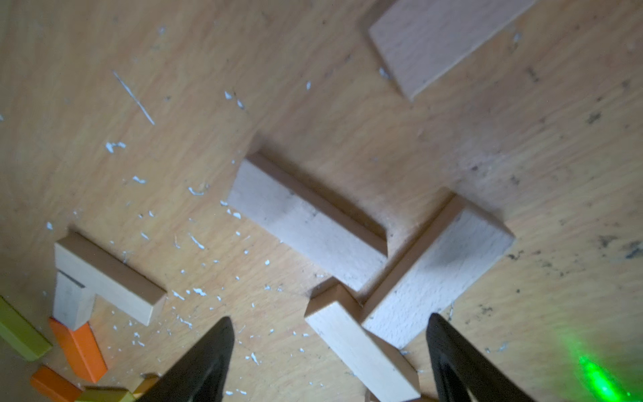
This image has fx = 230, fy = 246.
Query: Determine whether the plain wooden block @ 269,196 is within 5 inches of the end-effector fingertips. Reply YES or NO.
Result: YES
Query: to get to the plain plank @ 425,34, which way does the gripper go and how far on each axis
Result: right: 1 inch, up: 4 inches, forward: 1 inch
Query: What translation, sideways and vertical only, points the jaws at the orange block @ 79,345?
Result: left: 10 inches, down: 6 inches
